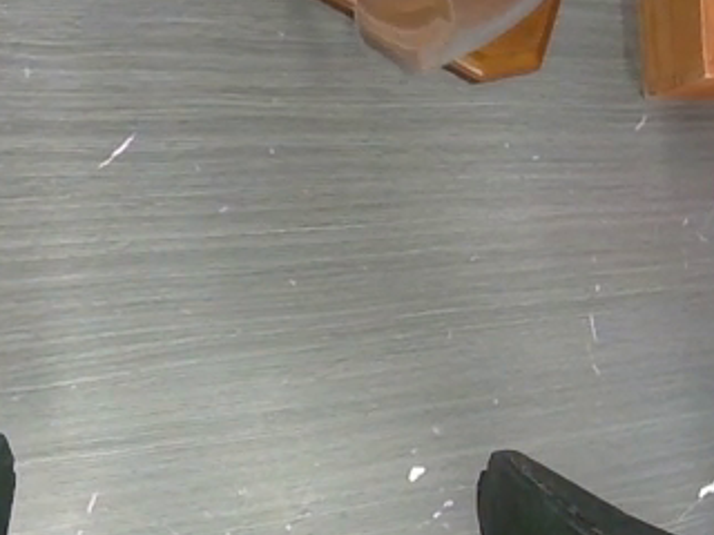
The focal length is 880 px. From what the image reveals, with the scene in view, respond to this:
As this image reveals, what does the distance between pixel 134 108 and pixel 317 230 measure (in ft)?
0.38

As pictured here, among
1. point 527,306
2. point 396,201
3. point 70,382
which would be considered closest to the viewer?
point 70,382

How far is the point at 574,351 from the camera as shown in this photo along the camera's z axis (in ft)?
1.84

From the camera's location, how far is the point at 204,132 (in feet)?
1.50

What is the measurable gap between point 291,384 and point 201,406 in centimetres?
5.2

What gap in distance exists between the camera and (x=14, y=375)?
0.40 m

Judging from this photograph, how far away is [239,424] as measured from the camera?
0.45 meters

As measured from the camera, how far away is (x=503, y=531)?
0.14m

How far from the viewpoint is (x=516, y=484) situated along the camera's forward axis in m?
0.13

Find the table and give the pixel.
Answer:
(101,264)

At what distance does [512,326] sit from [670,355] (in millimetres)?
129

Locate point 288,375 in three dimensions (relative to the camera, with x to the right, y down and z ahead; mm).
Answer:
(-37, 58, 467)

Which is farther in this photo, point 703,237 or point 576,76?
point 703,237

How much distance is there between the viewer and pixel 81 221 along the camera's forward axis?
1.385 feet

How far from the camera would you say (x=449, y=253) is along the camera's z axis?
52.1cm

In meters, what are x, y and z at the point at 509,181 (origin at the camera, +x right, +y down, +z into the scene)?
(0.090, -0.050, 0.545)

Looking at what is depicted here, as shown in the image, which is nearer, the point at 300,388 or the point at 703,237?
the point at 300,388

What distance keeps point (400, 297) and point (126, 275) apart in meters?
0.16
